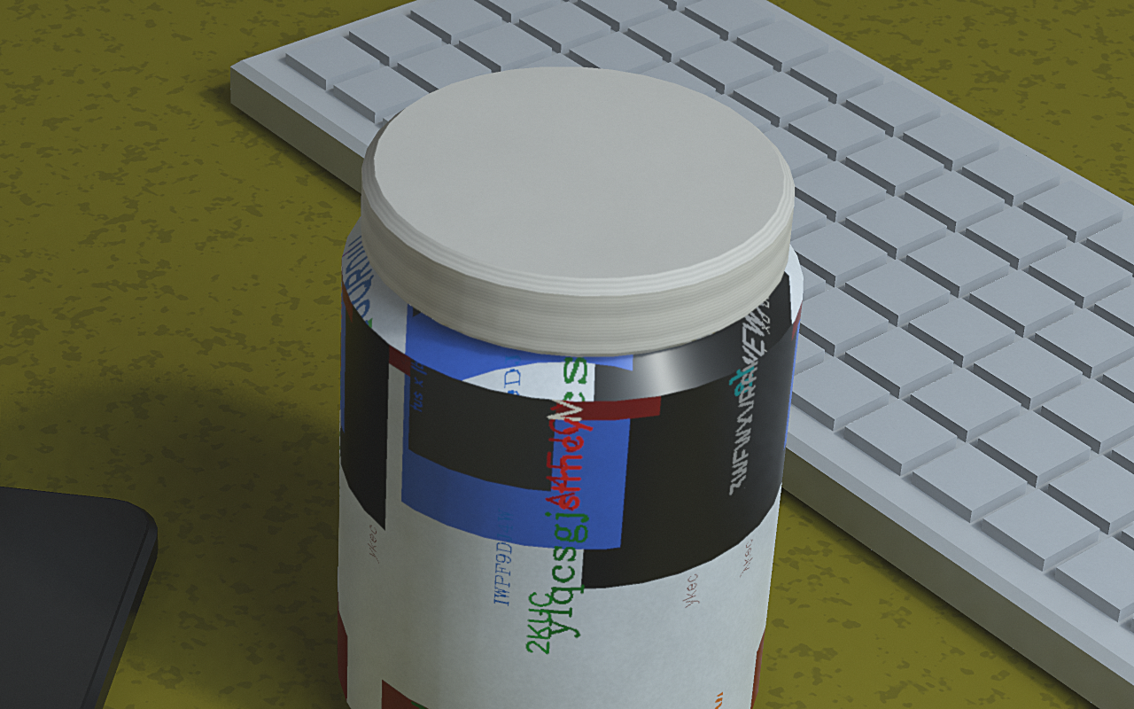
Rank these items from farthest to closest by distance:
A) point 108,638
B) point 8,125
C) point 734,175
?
point 8,125 → point 108,638 → point 734,175

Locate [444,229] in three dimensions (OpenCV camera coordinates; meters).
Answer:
(-0.020, -0.020, 0.488)

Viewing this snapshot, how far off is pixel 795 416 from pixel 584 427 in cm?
14.0

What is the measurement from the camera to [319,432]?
63.2 cm

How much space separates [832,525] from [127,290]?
16.8cm

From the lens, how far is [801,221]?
67.8 centimetres

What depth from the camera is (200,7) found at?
0.782 metres

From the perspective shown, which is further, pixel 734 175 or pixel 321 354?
pixel 321 354

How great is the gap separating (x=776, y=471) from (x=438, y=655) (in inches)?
2.60

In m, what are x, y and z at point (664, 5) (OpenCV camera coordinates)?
(0.024, -0.087, 0.760)

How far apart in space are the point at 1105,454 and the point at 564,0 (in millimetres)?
215

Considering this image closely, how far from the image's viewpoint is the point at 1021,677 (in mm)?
578

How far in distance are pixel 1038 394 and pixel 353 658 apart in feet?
0.541

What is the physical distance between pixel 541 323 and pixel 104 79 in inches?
11.66

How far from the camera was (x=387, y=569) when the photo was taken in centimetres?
52.1

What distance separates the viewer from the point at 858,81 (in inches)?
28.83

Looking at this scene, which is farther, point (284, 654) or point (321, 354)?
point (321, 354)

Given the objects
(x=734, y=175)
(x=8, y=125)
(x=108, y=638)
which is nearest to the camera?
(x=734, y=175)

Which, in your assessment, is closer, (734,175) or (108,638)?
(734,175)

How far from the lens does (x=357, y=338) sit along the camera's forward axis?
506 mm

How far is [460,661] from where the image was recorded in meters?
0.520

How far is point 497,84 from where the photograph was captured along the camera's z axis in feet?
1.731

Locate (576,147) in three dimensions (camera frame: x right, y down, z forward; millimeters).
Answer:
(2, -35, 511)
